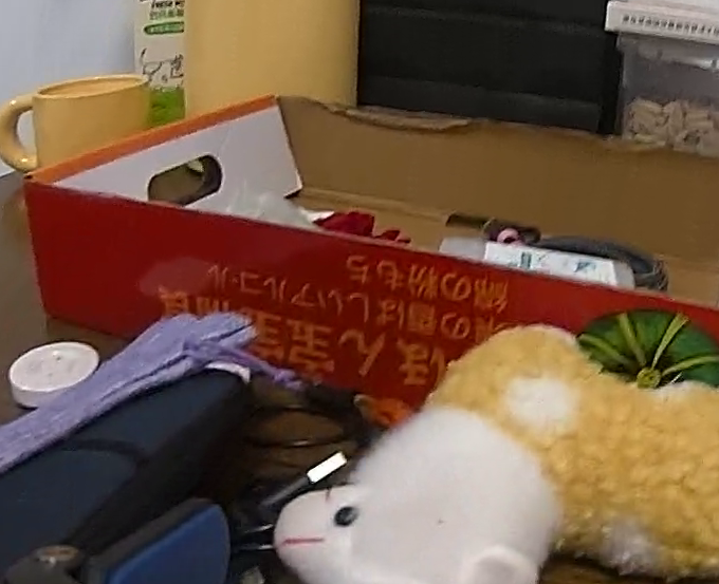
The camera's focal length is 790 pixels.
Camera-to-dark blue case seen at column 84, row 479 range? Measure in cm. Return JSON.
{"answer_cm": 18.6}

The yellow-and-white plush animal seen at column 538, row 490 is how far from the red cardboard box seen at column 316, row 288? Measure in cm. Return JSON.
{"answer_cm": 12.7}

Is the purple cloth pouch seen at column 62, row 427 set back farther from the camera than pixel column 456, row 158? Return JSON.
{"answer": false}

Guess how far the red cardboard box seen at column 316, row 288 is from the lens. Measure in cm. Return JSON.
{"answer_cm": 28.9}

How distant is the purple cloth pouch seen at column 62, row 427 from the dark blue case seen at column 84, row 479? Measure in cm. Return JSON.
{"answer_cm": 3.0}

